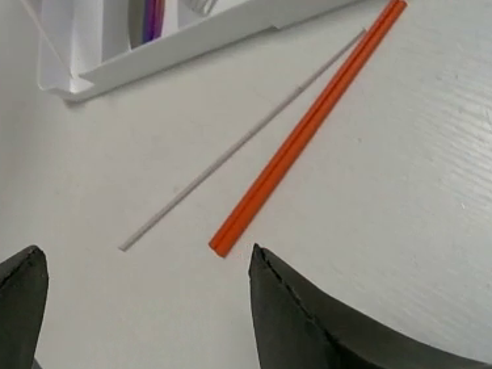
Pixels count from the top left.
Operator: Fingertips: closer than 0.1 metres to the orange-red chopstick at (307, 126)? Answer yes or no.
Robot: No
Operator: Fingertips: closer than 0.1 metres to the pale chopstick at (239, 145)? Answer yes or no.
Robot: No
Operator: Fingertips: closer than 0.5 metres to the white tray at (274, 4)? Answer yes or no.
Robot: Yes
